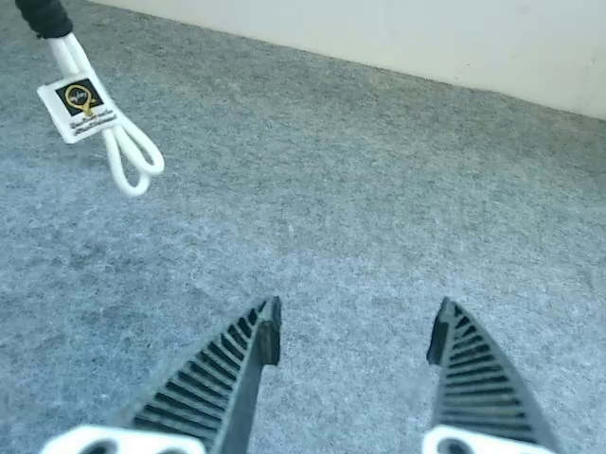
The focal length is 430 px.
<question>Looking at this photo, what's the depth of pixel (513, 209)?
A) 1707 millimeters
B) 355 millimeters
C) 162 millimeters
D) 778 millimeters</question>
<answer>B) 355 millimeters</answer>
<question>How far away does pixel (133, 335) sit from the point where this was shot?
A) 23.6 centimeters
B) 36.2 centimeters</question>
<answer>A) 23.6 centimeters</answer>
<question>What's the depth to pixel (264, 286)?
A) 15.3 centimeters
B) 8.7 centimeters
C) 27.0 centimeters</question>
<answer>C) 27.0 centimeters</answer>
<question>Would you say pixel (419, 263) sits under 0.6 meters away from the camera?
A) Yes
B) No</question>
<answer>A) Yes</answer>
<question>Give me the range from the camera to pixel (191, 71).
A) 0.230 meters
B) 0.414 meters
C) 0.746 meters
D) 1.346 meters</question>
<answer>B) 0.414 meters</answer>
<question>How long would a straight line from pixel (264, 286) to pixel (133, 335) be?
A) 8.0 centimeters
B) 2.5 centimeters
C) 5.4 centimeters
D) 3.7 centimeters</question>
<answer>A) 8.0 centimeters</answer>
